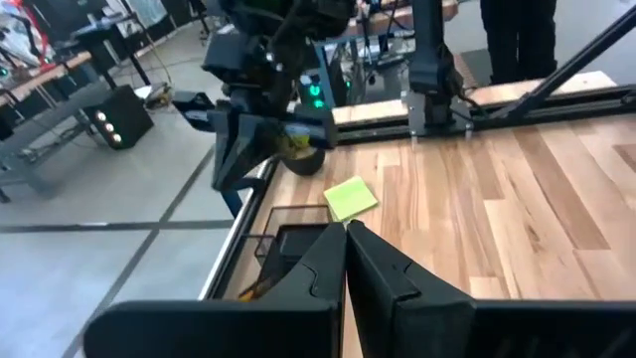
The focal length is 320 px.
Q: Tell me if the spot at <253, 121> is farther away than the spot at <609, 149>.
A: no
Q: Say the depth of the spot at <49, 125>. Use meters. Round it.
A: 2.8 meters
Q: What is the depth value of the spot at <360, 56>? Use meters. Round it.
A: 2.8 meters
Q: How far is the spot at <93, 73> from where the picture was taken? Use meters. Round it.
A: 3.4 meters
Q: the camera and the spot at <519, 121> more than 0.4 meters apart?
A: yes
Q: camera to the spot at <223, 210> distance pls
Use meters. Round it.
A: 2.1 meters
